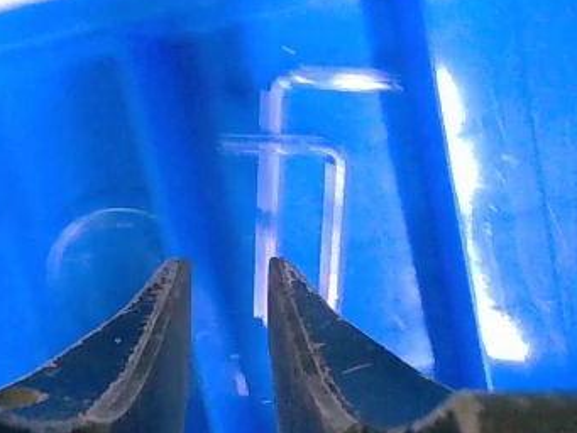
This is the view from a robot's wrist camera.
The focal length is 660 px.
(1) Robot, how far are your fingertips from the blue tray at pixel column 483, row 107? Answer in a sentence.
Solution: The distance separating the blue tray from the fingertips is 13.2 cm.
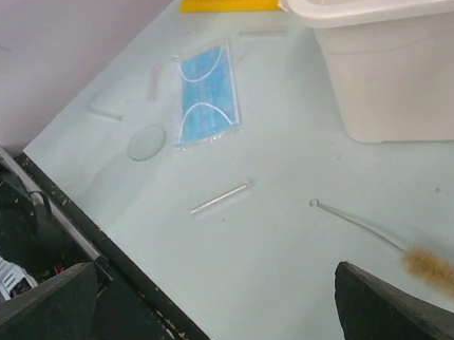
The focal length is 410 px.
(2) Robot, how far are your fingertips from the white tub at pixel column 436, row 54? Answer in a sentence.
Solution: The distance separating the white tub from the fingertips is 27.9 cm.
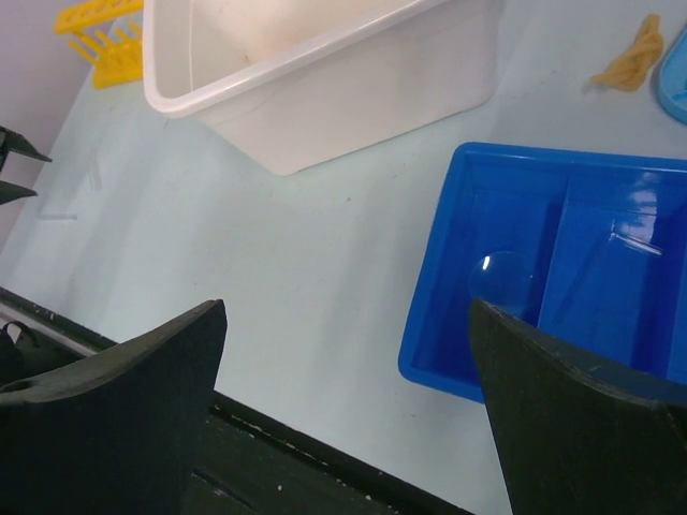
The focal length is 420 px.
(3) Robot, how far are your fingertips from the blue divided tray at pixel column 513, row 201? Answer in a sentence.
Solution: The distance separating the blue divided tray at pixel column 513, row 201 from the fingertips is 30.3 cm.
